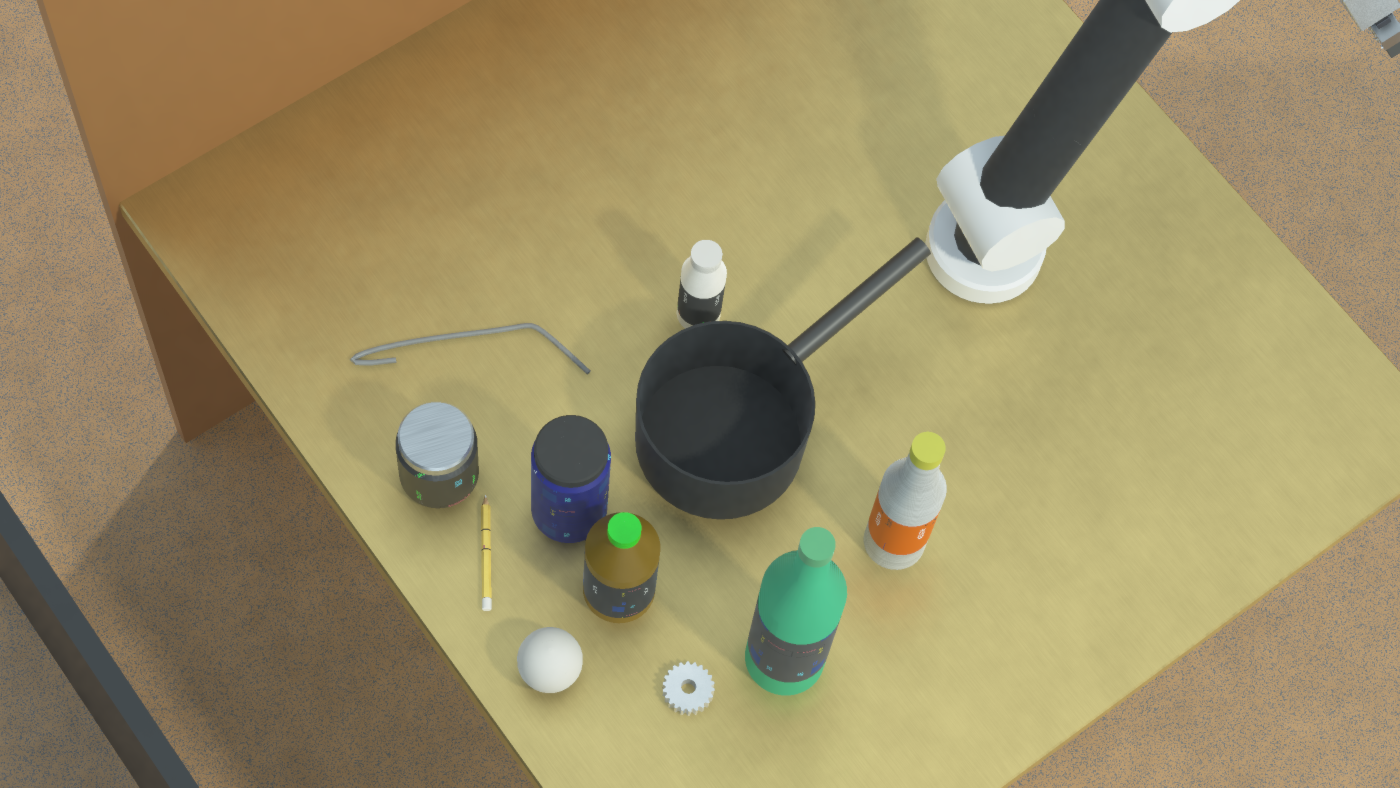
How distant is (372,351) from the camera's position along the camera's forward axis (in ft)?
8.079

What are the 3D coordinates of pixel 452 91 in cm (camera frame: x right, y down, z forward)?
(-25.7, -31.4, 259.4)

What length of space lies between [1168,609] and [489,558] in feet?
2.143

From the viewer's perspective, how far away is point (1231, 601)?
2414mm

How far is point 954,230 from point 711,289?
0.276 m

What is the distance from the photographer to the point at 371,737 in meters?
2.927

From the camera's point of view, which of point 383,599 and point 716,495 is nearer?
point 716,495

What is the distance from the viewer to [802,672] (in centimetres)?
228.8

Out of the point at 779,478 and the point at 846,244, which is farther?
the point at 846,244

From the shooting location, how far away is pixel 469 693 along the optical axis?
7.693ft

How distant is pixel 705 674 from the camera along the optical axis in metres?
2.338

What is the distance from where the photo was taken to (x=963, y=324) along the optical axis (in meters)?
2.519

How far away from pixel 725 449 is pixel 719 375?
8.0 cm

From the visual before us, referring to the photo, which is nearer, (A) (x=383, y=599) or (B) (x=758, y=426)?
(B) (x=758, y=426)

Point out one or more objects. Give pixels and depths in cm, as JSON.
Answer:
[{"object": "bottle", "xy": [907, 505], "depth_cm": 227.1}, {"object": "gear", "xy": [692, 678], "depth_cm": 233.5}]

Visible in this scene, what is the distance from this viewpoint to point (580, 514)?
232.7 centimetres

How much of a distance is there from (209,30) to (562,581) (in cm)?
62.1

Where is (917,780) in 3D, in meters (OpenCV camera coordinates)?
(0.202, 0.359, 2.322)
